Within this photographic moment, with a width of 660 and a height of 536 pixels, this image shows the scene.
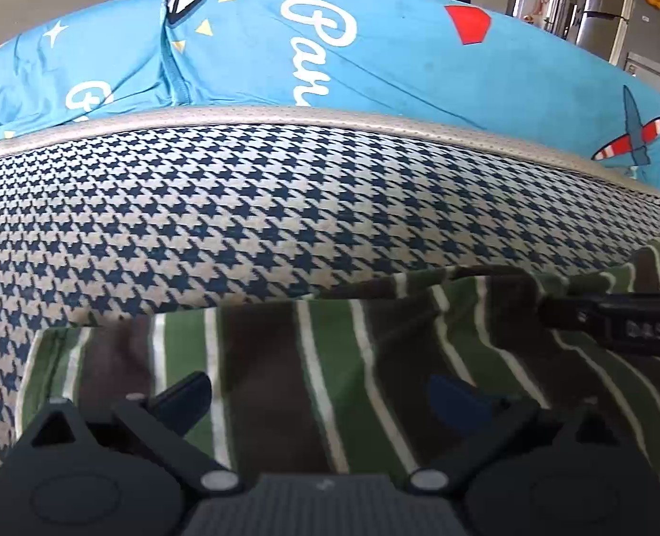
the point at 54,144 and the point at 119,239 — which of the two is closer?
the point at 119,239

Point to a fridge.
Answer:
(602, 7)

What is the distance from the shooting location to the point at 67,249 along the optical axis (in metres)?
0.213

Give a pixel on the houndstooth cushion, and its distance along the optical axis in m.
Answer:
[268,212], 0.248 m

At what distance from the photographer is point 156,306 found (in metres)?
0.189

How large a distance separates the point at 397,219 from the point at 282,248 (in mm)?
86

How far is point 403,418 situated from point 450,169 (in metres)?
0.243

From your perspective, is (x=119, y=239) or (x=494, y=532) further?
(x=119, y=239)

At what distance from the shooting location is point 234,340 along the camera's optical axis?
6.72 inches

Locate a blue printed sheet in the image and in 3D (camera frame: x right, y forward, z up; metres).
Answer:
(364, 60), at (0.038, 0.343, 0.230)

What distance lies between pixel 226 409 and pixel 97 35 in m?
0.462

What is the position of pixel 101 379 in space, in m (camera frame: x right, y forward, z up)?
(-0.111, 0.139, -0.052)

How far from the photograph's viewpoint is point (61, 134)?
33.3 cm

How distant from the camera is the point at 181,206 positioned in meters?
0.248

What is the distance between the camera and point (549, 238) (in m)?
0.261

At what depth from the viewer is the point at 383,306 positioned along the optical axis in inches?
7.55

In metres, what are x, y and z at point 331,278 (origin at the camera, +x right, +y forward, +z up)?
(0.001, 0.214, -0.006)

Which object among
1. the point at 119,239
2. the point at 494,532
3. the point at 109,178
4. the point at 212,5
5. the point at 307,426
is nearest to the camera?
the point at 494,532

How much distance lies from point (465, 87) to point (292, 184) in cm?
25.2

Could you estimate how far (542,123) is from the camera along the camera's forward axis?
36.7 centimetres
